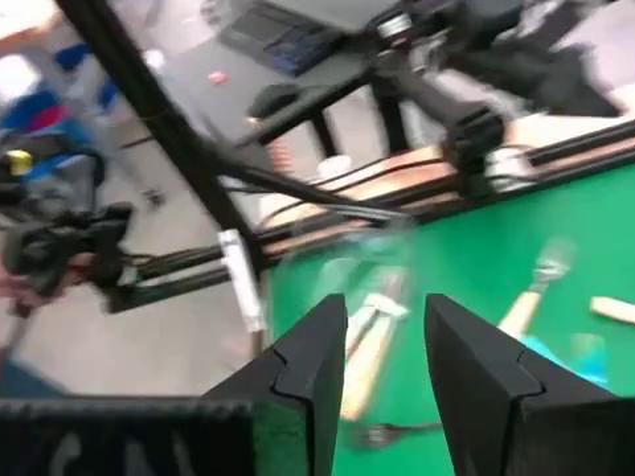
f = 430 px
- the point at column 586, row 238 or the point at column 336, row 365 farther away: The point at column 586, row 238
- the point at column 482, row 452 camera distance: 7.0 centimeters
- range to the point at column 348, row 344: 55.8 centimeters
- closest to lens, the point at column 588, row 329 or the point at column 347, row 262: The point at column 588, row 329
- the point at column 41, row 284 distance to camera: 54.9 centimeters
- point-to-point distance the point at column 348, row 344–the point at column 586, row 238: 35.5 centimeters
